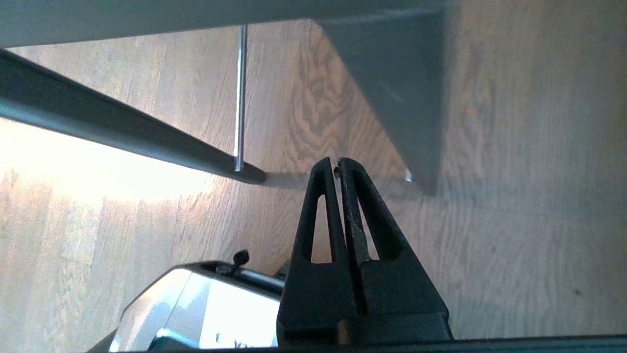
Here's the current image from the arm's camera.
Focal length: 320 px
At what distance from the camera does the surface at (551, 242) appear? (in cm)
43.5

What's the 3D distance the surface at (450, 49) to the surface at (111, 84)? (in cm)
82.6

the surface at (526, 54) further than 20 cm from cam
Yes.

